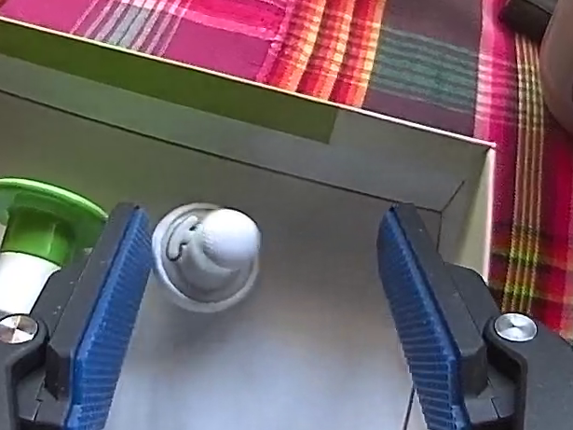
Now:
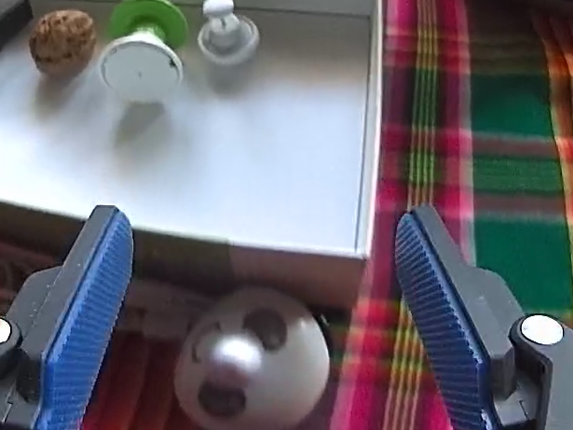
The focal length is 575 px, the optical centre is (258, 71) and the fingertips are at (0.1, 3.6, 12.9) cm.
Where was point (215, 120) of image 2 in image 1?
[169, 407]
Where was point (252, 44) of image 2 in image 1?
[247, 286]
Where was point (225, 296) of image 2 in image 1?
out of view
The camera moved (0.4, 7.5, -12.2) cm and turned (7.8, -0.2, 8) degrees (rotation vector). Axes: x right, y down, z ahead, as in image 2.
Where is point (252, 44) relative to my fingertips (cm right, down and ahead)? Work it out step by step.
Same point in image 1: (247, 286)
Lens distortion: small
Corrected for the turn = (247, 286) rotated by (-7.8, 0.2, -8) degrees = (286, 380)
Parallax in y = 380 - 44 = 336 px
Pixels from centre = 380 - 71 = 309 px
Depth = (focal length * move down - pixels from centre * move ahead) / parallax = (575 * 7.5 - 309 * (-12.2)) / 336 = (4312.5 - (-3769.8)) / 336 = 8082.3 / 336 = 24.1 cm
Right of the camera = (x - centre x) * depth / focal length = (252 - 258) * 24.1 / 575 = -0.3 cm
Down from the camera = (y - centre y) * depth / focal length = (44 - 71) * 24.1 / 575 = -1.1 cm
Offset = (right, down, depth) - fingertips = (-0.3, -1.1, 24.1) - (0.1, 3.6, 12.9) = (-0.4, -4.7, 11.2) cm
Between the fingers? no
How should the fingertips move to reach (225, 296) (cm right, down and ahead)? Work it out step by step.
Same point in image 1: out of view, so can't triangulate
Estimated depth: about 16.1 cm
Right of the camera: about -1.0 cm
Down from the camera: about 6.6 cm
Offset = (right, down, depth) - fingertips = (-1.0, 6.6, 16.1) - (0.1, 3.6, 12.9) = (-1.1, 3.0, 3.2) cm
Between the fingers? no
